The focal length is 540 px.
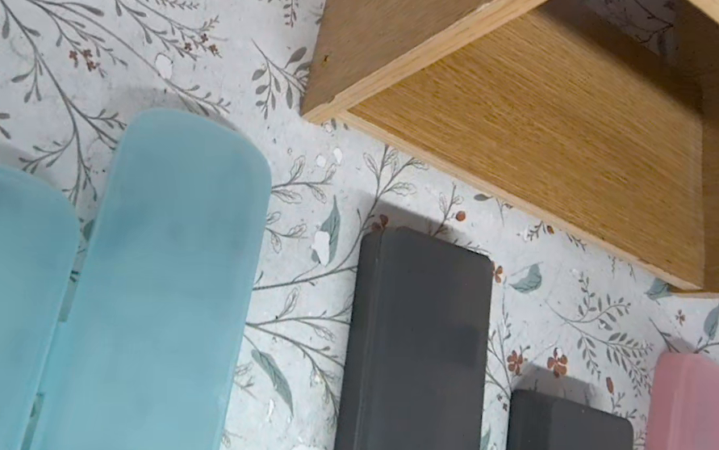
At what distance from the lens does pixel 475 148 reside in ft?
1.038

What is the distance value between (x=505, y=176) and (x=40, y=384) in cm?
25.5

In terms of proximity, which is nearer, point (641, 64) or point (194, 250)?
point (194, 250)

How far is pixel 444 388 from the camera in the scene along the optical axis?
278 mm

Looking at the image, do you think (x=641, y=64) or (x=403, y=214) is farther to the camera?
(x=641, y=64)

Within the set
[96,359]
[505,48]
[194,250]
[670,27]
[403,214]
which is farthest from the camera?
[670,27]

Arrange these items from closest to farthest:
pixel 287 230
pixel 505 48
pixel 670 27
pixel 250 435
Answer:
1. pixel 250 435
2. pixel 287 230
3. pixel 505 48
4. pixel 670 27

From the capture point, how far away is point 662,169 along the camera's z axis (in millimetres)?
411

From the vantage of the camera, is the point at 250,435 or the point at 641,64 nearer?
the point at 250,435

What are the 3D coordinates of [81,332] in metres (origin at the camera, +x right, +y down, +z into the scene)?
(-0.109, 0.040, 0.198)

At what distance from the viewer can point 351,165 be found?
29.4 cm

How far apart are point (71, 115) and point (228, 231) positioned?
83 millimetres

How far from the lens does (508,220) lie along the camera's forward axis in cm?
35.4

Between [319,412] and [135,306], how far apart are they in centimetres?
10.4

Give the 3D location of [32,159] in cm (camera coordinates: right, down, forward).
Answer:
(-13.7, -2.5, 20.4)

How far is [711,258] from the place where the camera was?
16.47 inches

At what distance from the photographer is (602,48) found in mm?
393

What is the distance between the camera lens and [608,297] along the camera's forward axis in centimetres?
39.6

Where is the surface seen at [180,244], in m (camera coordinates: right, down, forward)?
(-0.078, 0.008, 0.223)

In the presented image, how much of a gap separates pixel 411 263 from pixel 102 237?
147 mm

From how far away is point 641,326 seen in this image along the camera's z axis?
0.411 metres

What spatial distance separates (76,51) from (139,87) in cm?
3.1

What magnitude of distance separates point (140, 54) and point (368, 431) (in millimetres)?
192
